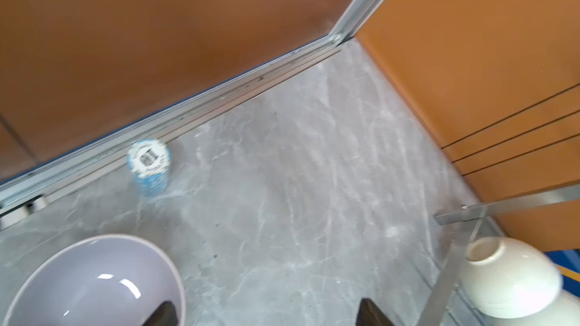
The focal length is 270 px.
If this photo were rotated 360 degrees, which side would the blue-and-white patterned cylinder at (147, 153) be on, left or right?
Left

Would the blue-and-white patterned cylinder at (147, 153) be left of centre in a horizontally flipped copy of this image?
No

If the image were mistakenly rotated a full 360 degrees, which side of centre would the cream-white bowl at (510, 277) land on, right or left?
Right

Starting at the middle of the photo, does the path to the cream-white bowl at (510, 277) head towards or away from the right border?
Towards

